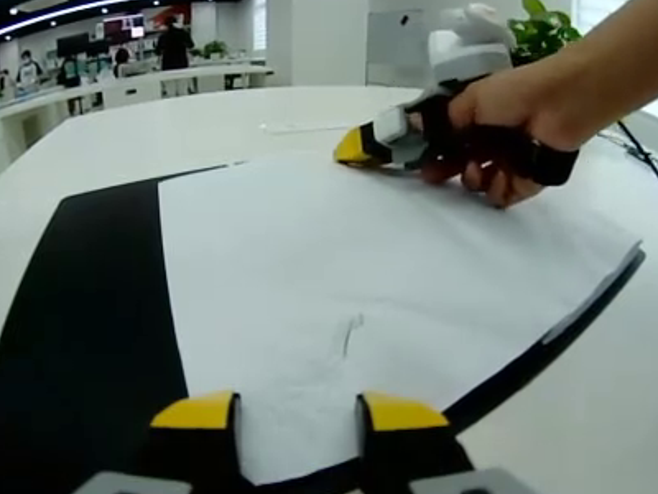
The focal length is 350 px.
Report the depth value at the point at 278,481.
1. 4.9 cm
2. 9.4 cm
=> 2
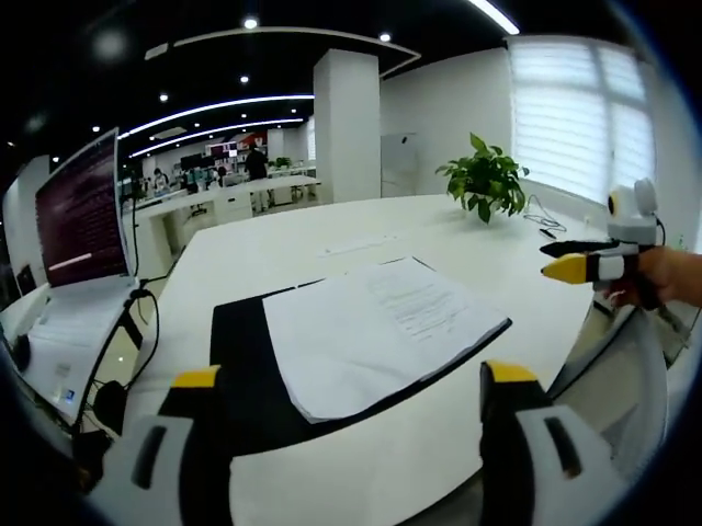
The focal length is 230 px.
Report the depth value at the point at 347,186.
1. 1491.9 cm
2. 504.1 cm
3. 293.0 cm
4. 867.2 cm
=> 3
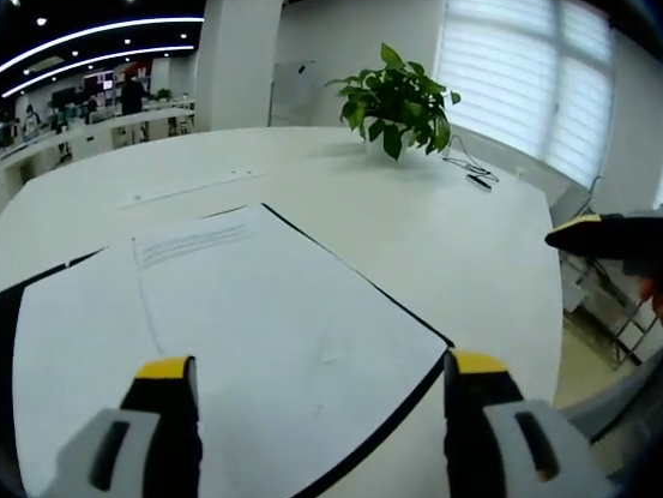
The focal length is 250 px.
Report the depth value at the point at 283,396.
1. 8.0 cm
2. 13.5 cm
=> 2
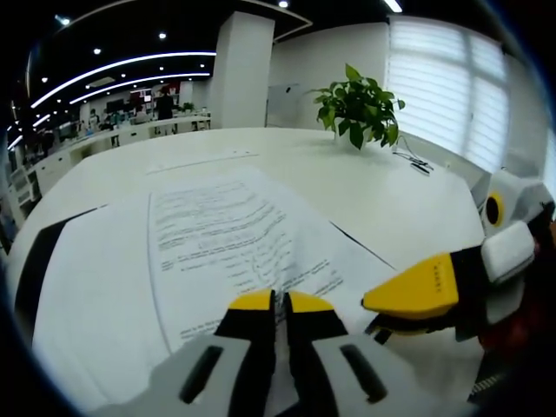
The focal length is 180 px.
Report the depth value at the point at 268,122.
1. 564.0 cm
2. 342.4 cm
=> 2
